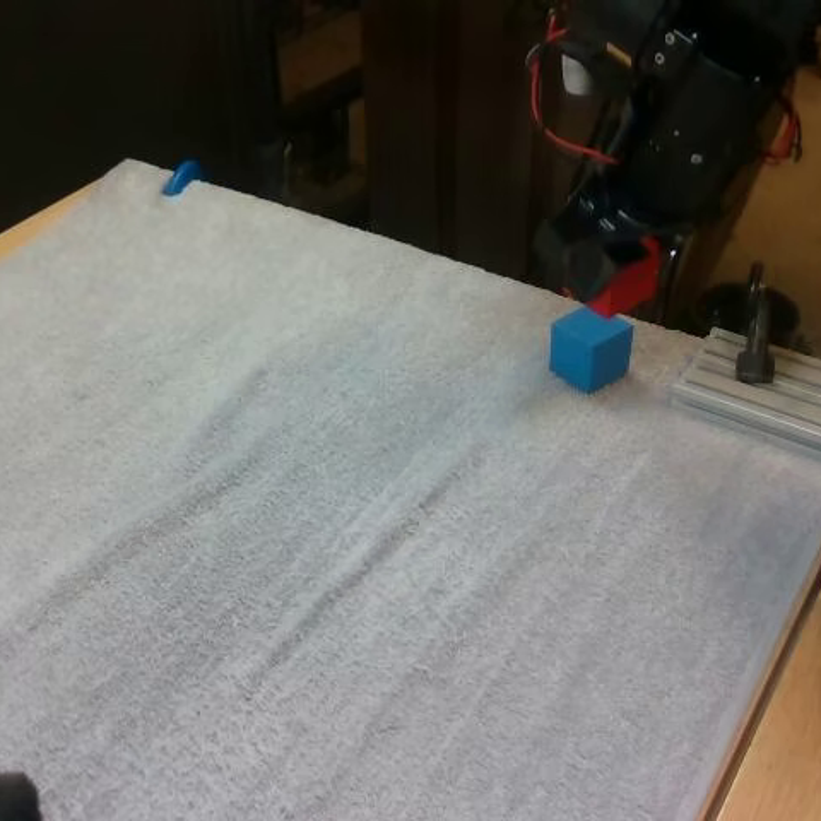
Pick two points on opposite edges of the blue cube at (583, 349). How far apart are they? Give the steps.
Actual size ~ 5.6 cm
Edges: (549, 345), (630, 356)
Size in pixels = sqrt((630 - 549)**2 + (356 - 345)**2) = 82 px
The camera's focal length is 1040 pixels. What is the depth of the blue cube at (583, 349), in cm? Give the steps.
Depth = focal length * actual size / size in pixels = 1040 * 5.6 / 82 = 71.0 cm
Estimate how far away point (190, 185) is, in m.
1.002
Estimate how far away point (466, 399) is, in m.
0.731
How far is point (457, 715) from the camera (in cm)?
52.9
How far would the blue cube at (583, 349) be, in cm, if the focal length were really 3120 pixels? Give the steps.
Depth = focal length * actual size / size in pixels = 3120 * 5.6 / 82 = 213.1 cm
